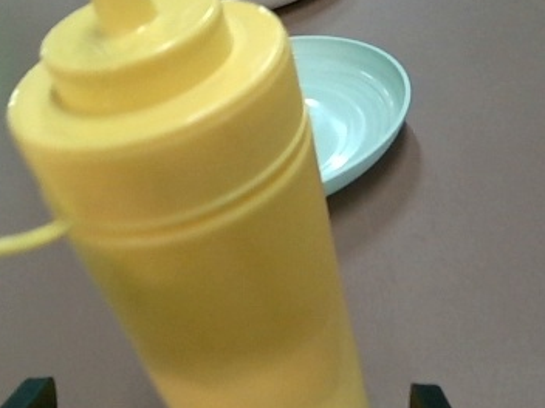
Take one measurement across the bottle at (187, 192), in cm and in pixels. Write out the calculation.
Real span ~ 5.6 cm
Edge pixels: (76, 250), (309, 129)
Span in pixels = sqrt((309 - 76)**2 + (250 - 129)**2) = 263 px
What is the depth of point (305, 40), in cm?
44.9
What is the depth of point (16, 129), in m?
0.115
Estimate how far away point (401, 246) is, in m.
0.294
